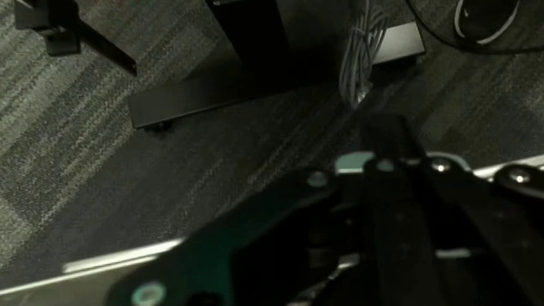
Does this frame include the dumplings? No.
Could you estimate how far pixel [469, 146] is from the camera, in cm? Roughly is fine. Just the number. 94
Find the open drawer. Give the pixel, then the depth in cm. Not in view.
